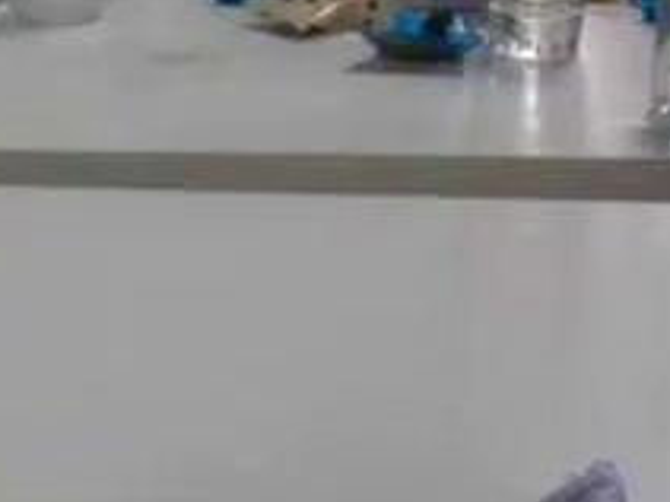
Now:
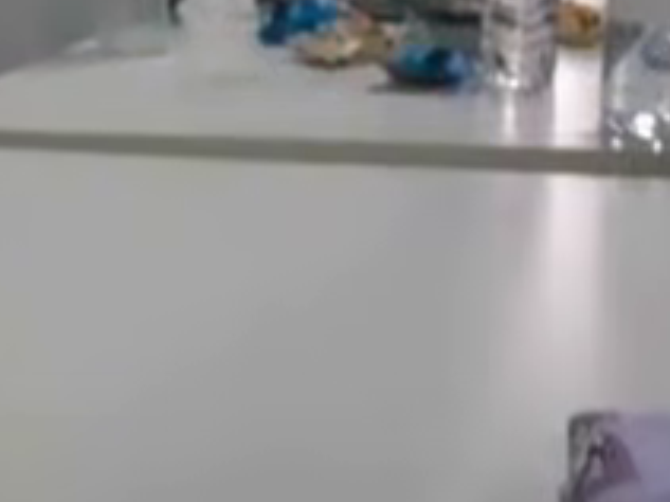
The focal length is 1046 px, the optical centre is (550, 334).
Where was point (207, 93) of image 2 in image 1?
[147, 79]
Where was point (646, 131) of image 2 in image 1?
out of view
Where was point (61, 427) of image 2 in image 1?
out of view
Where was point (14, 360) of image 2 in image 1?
out of view
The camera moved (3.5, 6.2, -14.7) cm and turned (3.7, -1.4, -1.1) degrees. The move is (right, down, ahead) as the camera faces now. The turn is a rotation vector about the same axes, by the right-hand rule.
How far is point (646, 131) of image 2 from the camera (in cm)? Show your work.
Same point in image 1: out of view, so can't triangulate
Depth: about 67.0 cm
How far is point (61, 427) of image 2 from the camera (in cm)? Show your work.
Same point in image 1: out of view, so can't triangulate
Depth: about 32.8 cm
